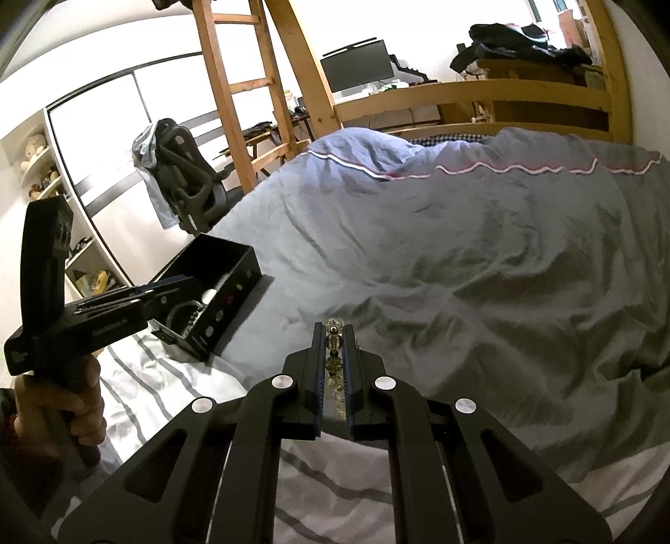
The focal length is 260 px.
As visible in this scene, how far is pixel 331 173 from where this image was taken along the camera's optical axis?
532 mm

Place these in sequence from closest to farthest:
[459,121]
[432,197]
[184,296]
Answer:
1. [184,296]
2. [432,197]
3. [459,121]

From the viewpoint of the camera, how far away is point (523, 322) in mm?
187

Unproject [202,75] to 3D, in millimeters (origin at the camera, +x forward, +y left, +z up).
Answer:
(1862, 1380, 2042)

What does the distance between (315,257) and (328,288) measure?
0.07 m

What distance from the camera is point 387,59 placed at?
1326 millimetres

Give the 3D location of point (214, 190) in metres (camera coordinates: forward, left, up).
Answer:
(1.350, 0.704, 0.472)

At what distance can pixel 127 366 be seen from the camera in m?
0.27

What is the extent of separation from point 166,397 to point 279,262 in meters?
0.28

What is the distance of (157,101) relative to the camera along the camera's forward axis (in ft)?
5.04

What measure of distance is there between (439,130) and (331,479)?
2.881 feet

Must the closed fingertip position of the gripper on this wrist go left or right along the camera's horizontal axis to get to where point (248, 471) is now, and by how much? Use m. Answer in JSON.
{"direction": "left", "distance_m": 0.019}

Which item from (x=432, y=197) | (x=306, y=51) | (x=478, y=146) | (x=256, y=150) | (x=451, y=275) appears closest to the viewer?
(x=451, y=275)

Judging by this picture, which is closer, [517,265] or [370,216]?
[517,265]

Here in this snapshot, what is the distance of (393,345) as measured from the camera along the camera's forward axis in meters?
0.24

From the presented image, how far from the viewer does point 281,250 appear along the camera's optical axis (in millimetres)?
435

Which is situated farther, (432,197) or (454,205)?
(432,197)

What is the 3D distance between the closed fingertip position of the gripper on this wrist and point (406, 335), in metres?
0.13

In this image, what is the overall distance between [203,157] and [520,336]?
154.9 cm

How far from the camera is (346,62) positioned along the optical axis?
1451 mm

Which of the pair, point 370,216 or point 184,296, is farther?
point 370,216

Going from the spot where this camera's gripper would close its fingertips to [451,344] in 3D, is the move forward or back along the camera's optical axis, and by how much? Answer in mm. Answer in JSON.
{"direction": "forward", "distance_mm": 78}

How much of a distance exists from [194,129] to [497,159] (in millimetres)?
2572

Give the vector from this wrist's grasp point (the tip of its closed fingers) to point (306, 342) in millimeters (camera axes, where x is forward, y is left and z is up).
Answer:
(150, 32, -42)

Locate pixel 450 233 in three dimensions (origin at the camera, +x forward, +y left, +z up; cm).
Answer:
(31.7, -15.3, 4.9)

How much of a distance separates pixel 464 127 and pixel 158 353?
94.1 centimetres

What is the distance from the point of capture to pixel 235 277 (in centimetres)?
35.3
